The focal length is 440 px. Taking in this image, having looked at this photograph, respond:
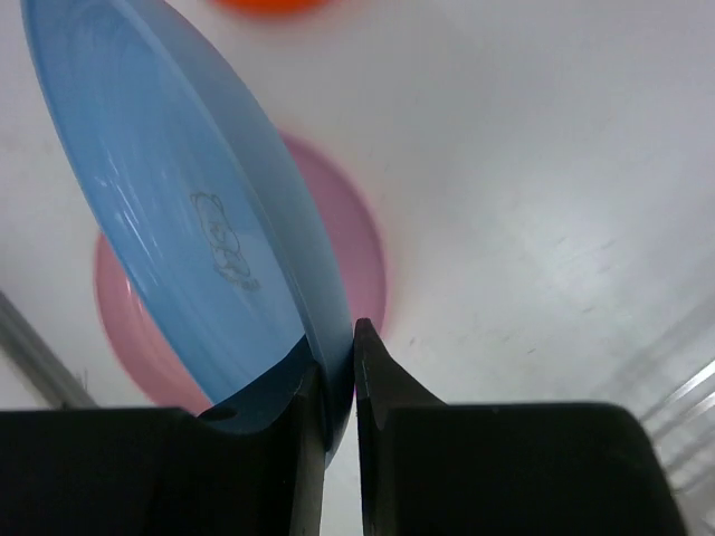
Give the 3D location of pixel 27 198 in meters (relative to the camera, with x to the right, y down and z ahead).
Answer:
(-0.250, -0.055, 0.328)

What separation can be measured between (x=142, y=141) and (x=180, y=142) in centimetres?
2.4

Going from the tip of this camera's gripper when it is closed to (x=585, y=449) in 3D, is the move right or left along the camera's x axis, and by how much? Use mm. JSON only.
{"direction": "right", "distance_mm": 21}

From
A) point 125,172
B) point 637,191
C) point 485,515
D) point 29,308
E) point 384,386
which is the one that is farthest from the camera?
point 29,308

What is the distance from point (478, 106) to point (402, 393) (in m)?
0.23

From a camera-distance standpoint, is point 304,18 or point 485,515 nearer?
point 485,515

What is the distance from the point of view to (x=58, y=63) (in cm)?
16.8

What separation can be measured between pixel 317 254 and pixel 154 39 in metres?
0.06

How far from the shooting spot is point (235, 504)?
0.137 feet

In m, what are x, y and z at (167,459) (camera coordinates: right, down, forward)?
(-0.014, 0.014, 0.031)

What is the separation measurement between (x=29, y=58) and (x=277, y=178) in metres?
0.33

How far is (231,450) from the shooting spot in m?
0.04

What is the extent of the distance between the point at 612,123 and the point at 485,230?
0.310 ft

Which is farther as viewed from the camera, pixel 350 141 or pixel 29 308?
pixel 29 308

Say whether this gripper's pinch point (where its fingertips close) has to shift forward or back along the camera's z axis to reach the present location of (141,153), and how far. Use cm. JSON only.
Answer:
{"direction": "forward", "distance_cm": 3.3}

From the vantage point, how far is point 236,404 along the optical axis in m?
0.08

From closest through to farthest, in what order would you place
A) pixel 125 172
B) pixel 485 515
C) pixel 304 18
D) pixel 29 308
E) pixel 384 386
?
1. pixel 485 515
2. pixel 384 386
3. pixel 125 172
4. pixel 304 18
5. pixel 29 308

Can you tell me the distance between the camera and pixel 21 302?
336 mm

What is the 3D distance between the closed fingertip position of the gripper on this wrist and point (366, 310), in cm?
14.0

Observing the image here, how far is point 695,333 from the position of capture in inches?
10.04

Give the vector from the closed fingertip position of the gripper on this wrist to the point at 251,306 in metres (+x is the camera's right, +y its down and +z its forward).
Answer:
(-0.041, -0.004, 0.042)

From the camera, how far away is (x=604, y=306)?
26.3cm

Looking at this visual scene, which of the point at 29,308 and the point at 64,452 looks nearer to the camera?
the point at 64,452

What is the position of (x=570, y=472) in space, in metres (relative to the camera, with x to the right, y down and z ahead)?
(0.015, 0.014, 0.030)

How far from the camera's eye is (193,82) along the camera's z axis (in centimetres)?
9.9

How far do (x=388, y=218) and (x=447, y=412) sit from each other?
0.25 m

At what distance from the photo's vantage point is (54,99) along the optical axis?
0.592 feet
